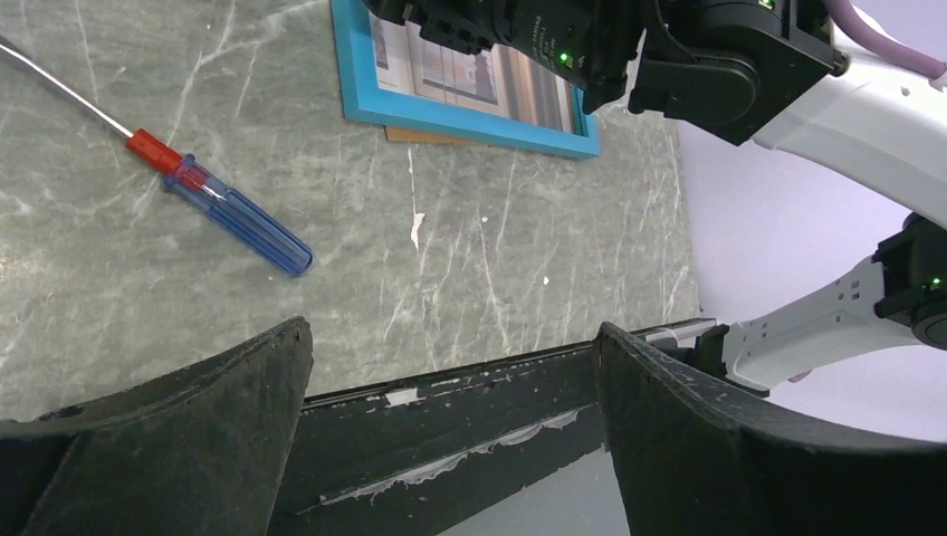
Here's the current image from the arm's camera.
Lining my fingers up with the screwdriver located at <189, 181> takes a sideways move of 16 cm left.
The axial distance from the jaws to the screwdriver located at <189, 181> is 13 cm.
